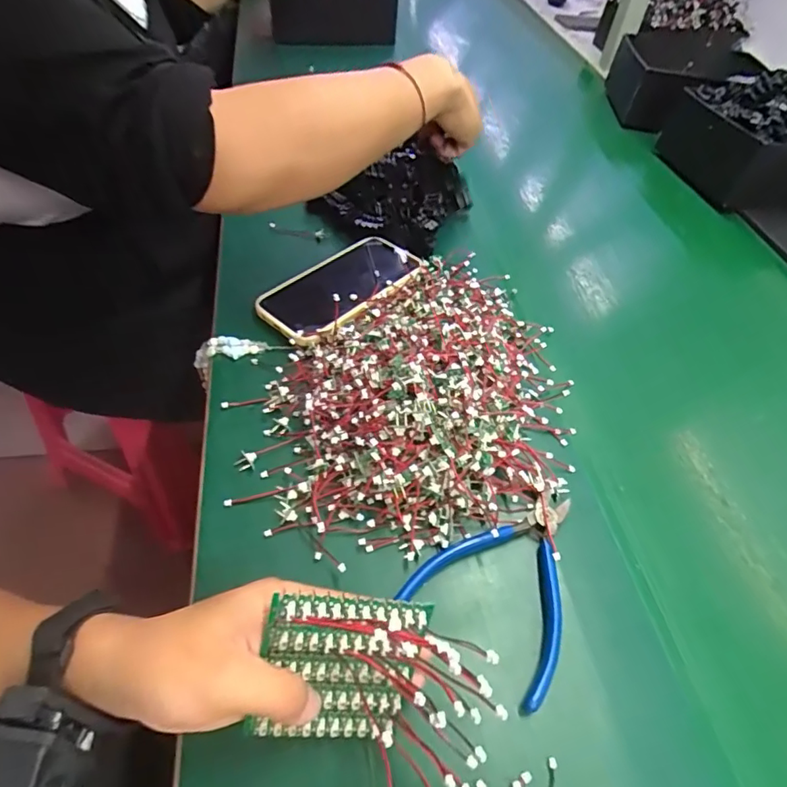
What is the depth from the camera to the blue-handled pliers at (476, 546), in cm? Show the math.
Edges: (536, 504), (536, 711)
True size parallel to the image plane ≈ 14.1 cm
Size in pixels = 711 − 504 = 207 px
Focal length ≈ 520 px
Distance from the camera = focal length × true size / size in pixels = 520 × 14.1 / 207 = 35.4 cm
